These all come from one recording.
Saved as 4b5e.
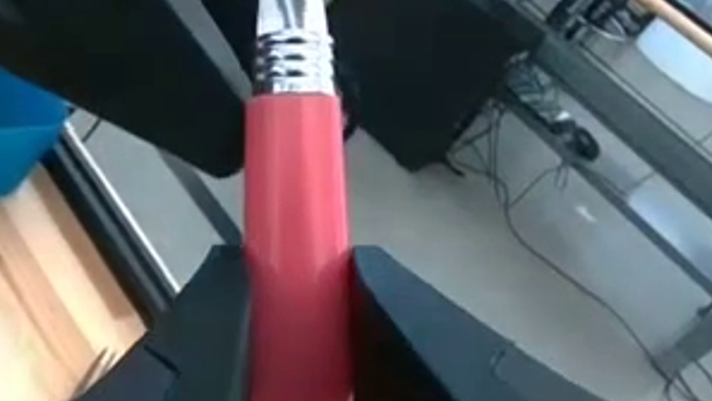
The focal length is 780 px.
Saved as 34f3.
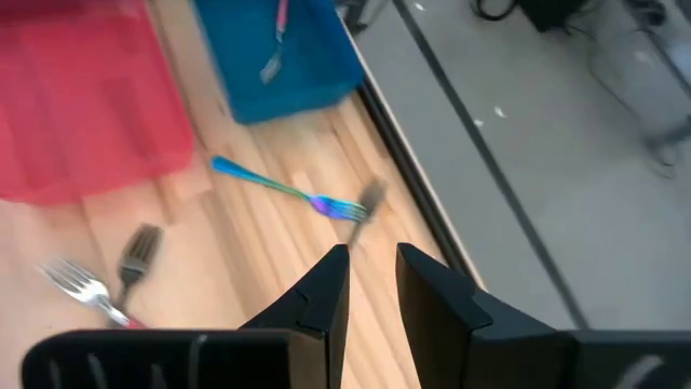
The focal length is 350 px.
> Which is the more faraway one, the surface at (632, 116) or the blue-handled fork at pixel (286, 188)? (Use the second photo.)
the surface at (632, 116)
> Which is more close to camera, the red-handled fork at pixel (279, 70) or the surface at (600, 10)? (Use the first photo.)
the red-handled fork at pixel (279, 70)
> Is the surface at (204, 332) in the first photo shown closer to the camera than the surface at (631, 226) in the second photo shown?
yep
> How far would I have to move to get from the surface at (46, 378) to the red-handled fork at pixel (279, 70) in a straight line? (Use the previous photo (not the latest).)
about 35.2 centimetres
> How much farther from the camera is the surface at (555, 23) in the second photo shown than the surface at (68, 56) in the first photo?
193.0 centimetres
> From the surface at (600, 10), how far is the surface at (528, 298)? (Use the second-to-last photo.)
about 117.0 centimetres
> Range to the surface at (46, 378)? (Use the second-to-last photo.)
about 40.1 centimetres
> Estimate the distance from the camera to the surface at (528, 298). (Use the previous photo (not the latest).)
about 244.1 centimetres
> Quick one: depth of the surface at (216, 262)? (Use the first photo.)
about 9.7 centimetres
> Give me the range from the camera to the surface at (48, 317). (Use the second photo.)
about 34.6 centimetres
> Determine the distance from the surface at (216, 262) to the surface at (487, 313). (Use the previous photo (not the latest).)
about 221.8 centimetres
